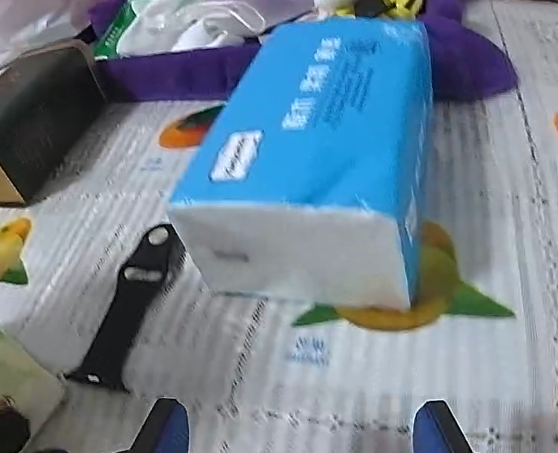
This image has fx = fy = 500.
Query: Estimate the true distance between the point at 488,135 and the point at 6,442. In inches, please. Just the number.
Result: 10.8
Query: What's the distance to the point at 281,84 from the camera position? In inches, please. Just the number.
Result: 8.7
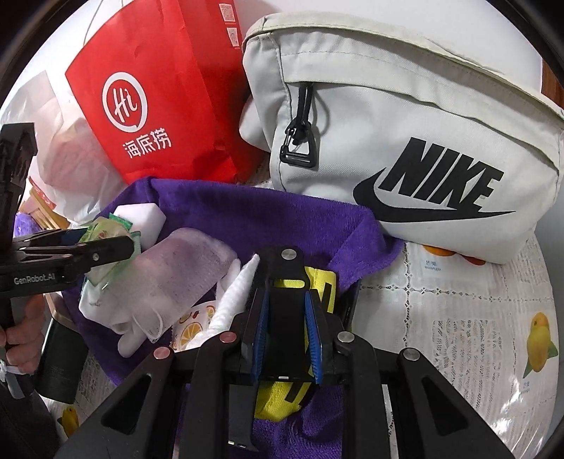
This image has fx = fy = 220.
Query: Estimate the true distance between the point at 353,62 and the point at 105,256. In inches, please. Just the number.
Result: 8.4
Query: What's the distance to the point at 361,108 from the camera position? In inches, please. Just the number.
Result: 4.5
